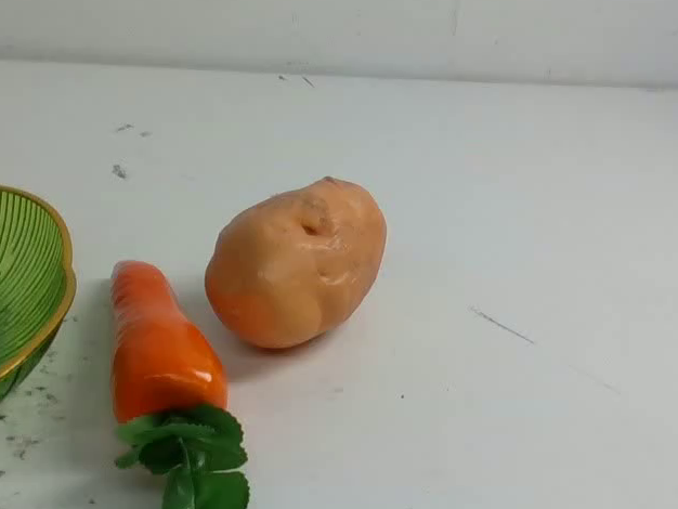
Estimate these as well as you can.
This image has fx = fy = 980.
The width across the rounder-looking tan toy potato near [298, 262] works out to 3.2in.
